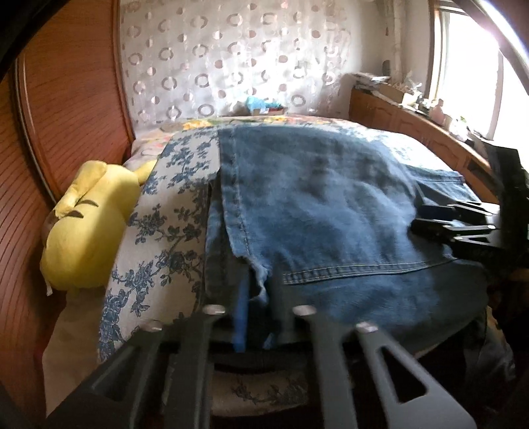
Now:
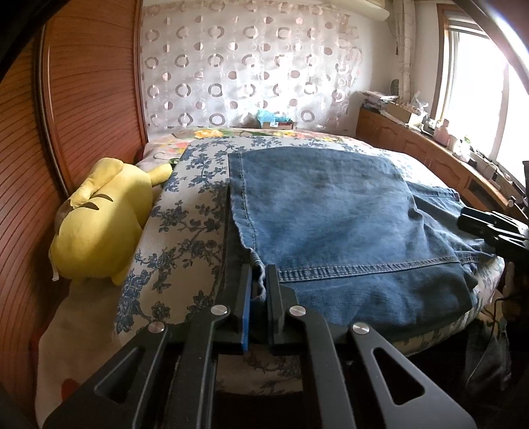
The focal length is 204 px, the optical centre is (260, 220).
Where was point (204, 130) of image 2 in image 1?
[192, 121]
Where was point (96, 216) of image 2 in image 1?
[80, 225]
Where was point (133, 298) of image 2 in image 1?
[112, 322]
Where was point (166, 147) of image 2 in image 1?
[154, 142]
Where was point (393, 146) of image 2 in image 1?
[388, 127]
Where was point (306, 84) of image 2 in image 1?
[295, 68]
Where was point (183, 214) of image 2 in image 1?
[161, 220]
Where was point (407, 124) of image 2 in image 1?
[400, 105]
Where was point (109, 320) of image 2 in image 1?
hidden
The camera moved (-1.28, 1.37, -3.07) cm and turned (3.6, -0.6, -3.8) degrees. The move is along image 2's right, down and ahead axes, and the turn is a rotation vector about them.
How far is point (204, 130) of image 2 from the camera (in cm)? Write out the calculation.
Match in image 1: (192, 121)
Lens distortion: too large to triangulate
Estimated depth ≈ 120.5 cm
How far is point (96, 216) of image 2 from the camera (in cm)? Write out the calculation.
Match in image 1: (80, 225)
Lens distortion: too large to triangulate
Estimated depth ≈ 30.5 cm
